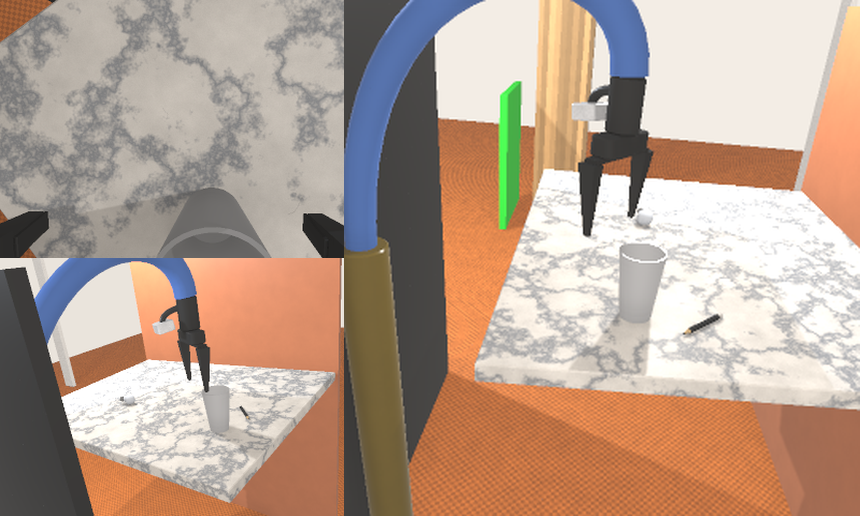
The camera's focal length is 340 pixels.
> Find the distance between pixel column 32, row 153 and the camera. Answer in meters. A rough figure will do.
0.30
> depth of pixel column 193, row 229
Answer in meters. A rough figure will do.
0.18
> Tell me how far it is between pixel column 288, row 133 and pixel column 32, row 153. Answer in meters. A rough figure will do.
0.22
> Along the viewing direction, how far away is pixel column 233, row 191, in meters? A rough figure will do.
0.29
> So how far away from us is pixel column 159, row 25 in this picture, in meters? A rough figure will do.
0.28
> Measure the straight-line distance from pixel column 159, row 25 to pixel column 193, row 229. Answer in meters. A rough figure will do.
0.17
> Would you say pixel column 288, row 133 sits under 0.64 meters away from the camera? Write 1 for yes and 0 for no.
1
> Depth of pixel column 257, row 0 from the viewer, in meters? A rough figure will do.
0.27
